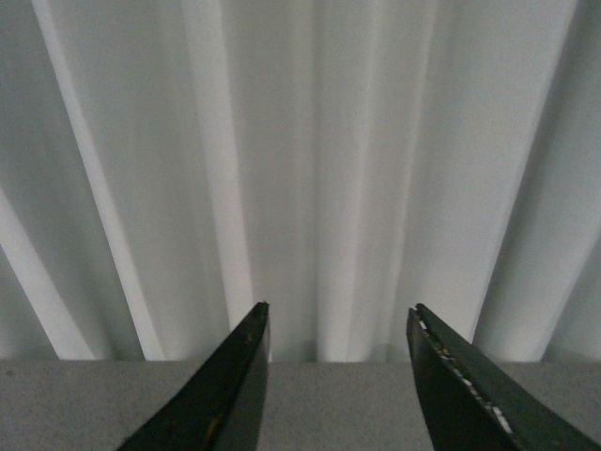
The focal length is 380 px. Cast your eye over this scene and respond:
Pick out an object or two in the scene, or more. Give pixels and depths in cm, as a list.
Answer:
- white curtain (309, 168): 46.4 cm

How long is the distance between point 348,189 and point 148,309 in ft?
1.066

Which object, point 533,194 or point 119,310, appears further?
point 119,310

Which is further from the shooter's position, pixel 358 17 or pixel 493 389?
pixel 358 17

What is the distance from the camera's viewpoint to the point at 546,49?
345 mm

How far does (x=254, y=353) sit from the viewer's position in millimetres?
80

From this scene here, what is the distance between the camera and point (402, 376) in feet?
1.853

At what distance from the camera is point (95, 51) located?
14.00 inches

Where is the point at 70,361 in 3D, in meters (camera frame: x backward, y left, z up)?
(-0.600, 0.372, -0.213)

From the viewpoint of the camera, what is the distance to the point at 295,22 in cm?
36.5

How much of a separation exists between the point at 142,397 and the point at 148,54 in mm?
459

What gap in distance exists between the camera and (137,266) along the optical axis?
483 mm

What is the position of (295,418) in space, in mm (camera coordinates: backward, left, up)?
(-509, 7, -258)

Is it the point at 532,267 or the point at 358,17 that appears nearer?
the point at 358,17

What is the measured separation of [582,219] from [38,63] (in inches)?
25.60

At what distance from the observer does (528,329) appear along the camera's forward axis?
549 mm

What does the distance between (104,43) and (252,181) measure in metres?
0.197

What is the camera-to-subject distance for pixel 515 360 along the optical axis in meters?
0.585
